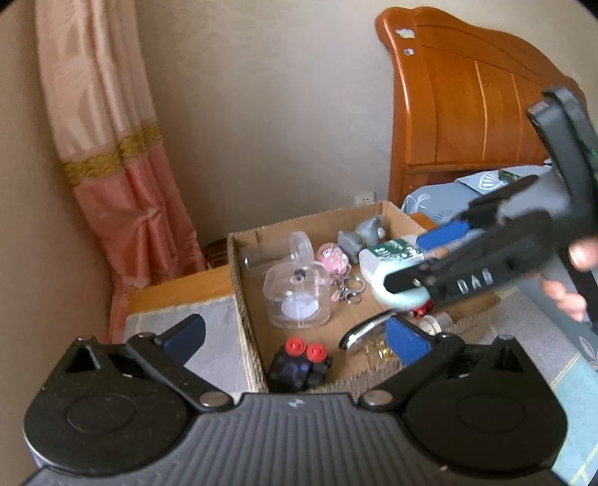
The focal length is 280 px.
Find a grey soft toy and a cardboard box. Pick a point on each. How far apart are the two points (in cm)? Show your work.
Grey soft toy: pixel (368, 233), depth ≈ 38.4 cm
Cardboard box: pixel (322, 231), depth ≈ 41.4 cm
Gap in the image plane ≈ 6.3 cm
Depth gap = 41.4 - 38.4 = 3.0 cm
Total distance = √(gap in the image plane² + depth gap²) = √(6.3² + 3.0²) = 7.0 cm
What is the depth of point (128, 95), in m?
0.434
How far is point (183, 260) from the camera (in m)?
0.727
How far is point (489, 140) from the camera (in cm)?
79.1
